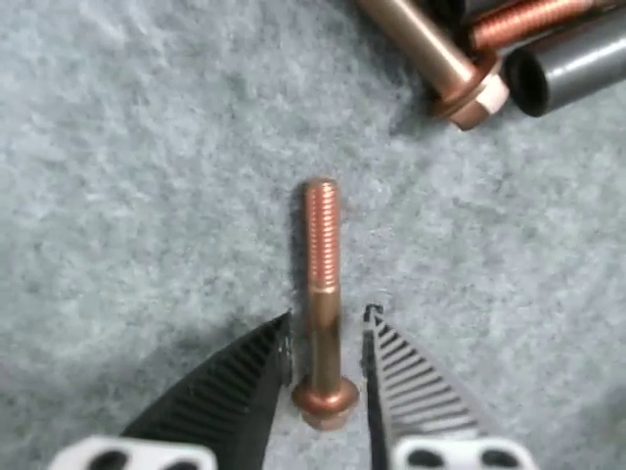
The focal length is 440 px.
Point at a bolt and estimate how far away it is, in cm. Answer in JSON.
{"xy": [322, 265], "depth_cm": 11.9}
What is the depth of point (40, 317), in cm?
12.7
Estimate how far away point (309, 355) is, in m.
0.14
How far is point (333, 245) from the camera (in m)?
0.12
